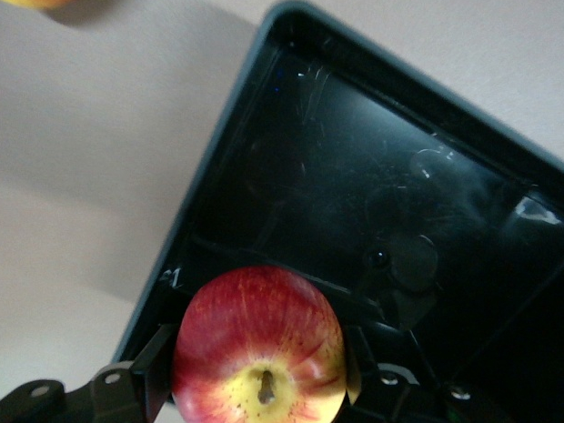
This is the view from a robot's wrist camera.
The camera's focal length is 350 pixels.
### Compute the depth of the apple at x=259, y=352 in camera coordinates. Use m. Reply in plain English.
About 0.129 metres.

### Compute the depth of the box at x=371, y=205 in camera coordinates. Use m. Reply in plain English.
About 0.277 metres.

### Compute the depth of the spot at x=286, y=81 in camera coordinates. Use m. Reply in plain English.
About 0.241 metres.

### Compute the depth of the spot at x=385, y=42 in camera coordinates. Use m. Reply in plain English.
About 0.233 metres.

